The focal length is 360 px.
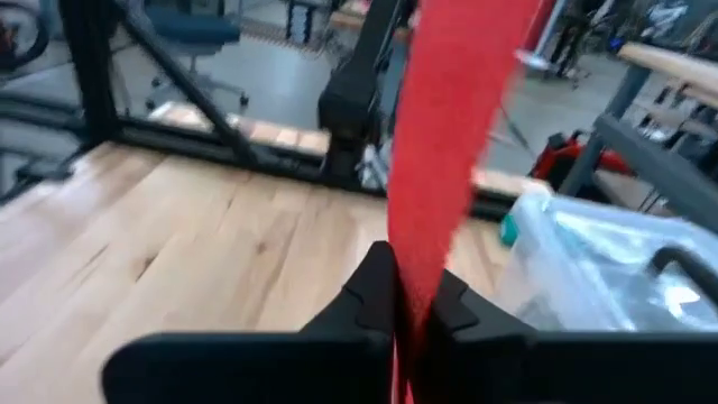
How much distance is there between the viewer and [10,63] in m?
2.417

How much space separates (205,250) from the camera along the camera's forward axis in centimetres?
40.6

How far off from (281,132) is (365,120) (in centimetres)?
25.3

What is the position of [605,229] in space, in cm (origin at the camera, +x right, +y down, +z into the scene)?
(21.3, 2.6, 30.8)

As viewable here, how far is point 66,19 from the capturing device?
1.468 ft

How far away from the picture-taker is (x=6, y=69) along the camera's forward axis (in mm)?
2403

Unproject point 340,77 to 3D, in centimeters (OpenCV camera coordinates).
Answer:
(-2.3, -16.1, 48.0)

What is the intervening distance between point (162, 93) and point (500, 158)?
2599 mm

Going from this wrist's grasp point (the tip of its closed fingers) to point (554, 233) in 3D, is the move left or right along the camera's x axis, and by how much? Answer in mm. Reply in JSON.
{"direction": "right", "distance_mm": 149}

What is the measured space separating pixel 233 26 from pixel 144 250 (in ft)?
7.973

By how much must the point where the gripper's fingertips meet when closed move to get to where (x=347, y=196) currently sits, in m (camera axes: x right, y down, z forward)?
(-0.027, -0.022, 0.441)

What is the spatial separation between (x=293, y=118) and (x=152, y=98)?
981 mm

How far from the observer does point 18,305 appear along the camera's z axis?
0.310 meters

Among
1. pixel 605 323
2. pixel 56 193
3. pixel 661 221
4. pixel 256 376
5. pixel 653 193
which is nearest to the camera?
pixel 256 376

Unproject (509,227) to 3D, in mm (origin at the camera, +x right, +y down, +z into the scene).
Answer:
(226, 42, 536)

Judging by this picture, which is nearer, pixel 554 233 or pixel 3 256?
pixel 554 233

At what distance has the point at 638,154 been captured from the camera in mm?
1437

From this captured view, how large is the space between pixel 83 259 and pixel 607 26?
21.515 ft

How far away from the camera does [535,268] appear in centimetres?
27.8

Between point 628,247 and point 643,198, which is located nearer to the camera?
point 628,247

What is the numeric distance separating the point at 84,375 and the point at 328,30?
2026 mm

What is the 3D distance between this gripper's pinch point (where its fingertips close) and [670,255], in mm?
254

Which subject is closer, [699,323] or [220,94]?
[699,323]

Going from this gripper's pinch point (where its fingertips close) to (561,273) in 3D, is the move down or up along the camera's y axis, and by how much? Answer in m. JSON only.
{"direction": "down", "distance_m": 0.033}

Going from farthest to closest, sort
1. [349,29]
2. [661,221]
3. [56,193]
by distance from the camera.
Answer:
[349,29] > [56,193] > [661,221]

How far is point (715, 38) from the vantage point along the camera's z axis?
294.7 centimetres

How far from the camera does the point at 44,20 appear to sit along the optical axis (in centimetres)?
267.2
